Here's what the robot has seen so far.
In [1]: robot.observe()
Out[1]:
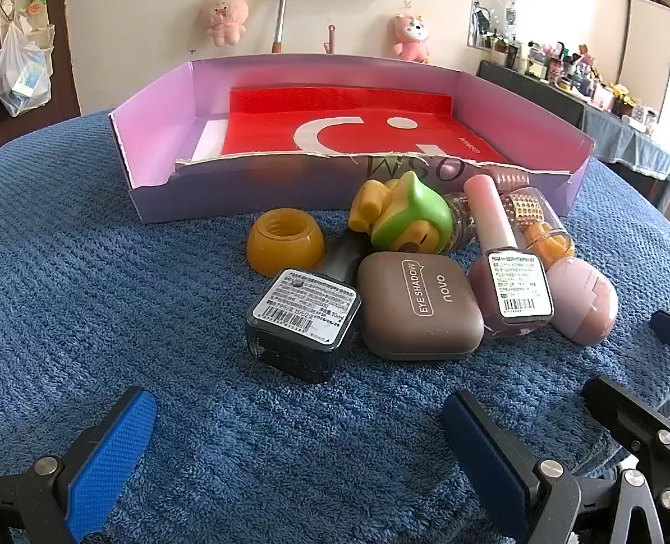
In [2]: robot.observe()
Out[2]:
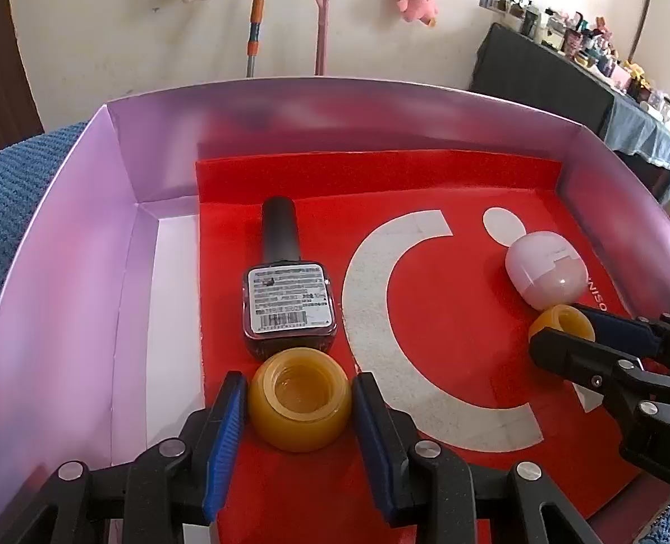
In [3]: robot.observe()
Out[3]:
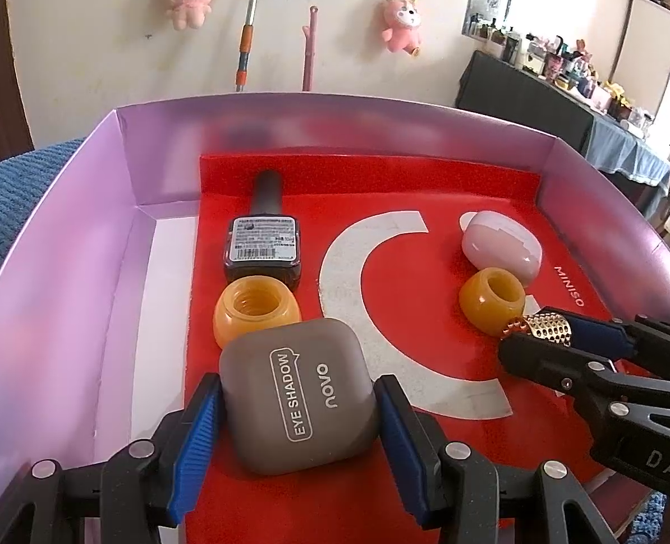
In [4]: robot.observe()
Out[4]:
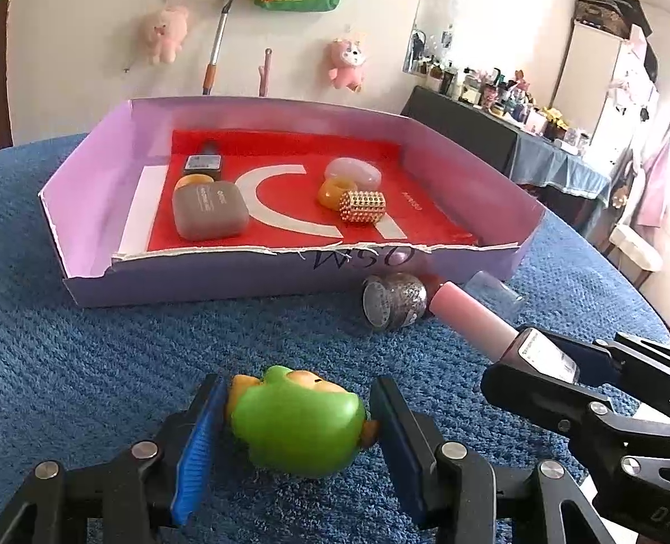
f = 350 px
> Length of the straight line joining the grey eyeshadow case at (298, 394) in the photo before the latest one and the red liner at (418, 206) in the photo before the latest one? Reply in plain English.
Roughly 15.9 cm in a straight line.
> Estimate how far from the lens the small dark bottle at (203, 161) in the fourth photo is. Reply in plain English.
It's about 26.7 cm away.
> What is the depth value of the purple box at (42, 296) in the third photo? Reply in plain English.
About 7.8 cm.
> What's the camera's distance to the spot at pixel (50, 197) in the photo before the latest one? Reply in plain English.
Somewhere near 8.4 cm.
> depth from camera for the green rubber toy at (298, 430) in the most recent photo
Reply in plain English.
The camera is 8.7 cm from the green rubber toy at (298, 430) in the most recent photo.
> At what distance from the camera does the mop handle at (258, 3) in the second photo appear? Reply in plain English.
It's 79.3 cm away.
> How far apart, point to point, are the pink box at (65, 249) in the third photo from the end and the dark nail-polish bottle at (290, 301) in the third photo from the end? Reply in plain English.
roughly 8.4 cm
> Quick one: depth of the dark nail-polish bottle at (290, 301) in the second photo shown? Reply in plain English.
The dark nail-polish bottle at (290, 301) in the second photo shown sits about 12.5 cm away.
